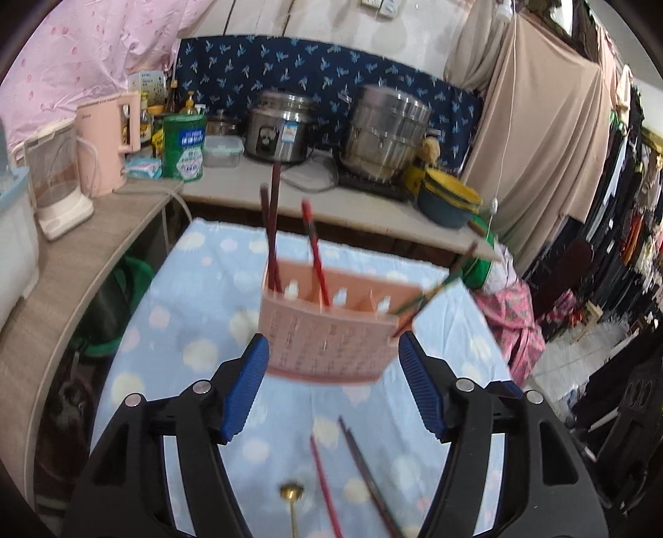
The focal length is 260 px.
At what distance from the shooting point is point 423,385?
8.5 cm

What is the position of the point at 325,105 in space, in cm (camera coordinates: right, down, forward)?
(-2.7, -71.0, 94.9)

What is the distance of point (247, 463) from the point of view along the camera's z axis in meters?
0.209

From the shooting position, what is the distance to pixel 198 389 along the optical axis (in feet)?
0.234

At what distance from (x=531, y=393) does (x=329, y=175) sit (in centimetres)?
91.1

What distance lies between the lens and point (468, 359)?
419 mm

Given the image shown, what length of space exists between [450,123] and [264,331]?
1176mm

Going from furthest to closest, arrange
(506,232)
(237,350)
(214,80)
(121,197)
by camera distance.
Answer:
(506,232), (214,80), (121,197), (237,350)

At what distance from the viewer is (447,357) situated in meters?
0.409

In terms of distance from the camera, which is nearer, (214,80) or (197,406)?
(197,406)

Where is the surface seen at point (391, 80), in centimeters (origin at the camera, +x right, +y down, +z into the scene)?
(25.7, -81.8, 86.5)

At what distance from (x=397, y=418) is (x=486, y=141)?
119.1 cm

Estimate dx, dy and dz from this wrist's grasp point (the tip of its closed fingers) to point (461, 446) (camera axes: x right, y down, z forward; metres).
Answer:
(0.034, 0.012, -0.082)

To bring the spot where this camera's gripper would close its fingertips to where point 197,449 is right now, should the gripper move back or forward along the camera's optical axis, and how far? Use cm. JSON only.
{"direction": "back", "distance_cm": 8.3}

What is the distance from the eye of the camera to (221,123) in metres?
0.824

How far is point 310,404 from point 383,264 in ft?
1.231

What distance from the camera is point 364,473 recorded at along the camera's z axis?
0.231m

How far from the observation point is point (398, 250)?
0.876 meters

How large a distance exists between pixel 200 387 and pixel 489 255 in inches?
37.24

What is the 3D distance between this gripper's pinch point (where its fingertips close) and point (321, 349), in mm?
147

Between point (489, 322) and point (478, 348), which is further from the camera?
point (489, 322)

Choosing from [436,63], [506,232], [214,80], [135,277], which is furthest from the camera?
[506,232]

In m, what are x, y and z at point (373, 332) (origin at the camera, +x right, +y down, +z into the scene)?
(0.042, 0.065, 0.253)

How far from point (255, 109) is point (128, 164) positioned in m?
0.460

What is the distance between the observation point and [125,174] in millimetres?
466

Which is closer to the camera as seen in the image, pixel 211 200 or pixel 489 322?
pixel 211 200

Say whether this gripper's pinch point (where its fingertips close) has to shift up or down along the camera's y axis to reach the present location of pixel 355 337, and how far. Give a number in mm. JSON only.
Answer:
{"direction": "down", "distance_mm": 37}
